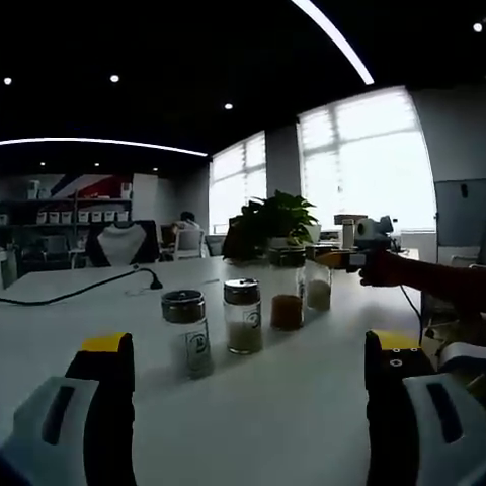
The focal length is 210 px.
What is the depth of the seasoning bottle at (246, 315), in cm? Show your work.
Actual size ≈ 4.2 cm
Endpoints: (225, 317), (260, 315)
Size in the image = √((260 − 225)² + (317 − 315)²) = 35 px
Depth = focal length × actual size ÷ size in the image = 210 × 4.2 ÷ 35 = 25.2 cm
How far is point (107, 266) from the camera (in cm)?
98.8
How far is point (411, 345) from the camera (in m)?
0.073
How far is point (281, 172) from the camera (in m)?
2.966
